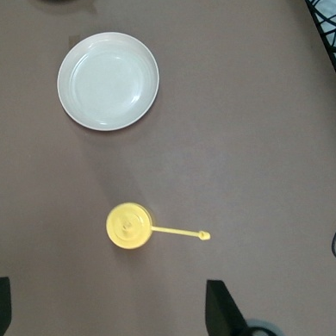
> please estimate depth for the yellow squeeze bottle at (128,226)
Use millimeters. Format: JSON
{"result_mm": 446}
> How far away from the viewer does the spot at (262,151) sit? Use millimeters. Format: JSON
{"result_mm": 635}
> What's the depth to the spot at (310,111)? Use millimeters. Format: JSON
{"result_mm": 645}
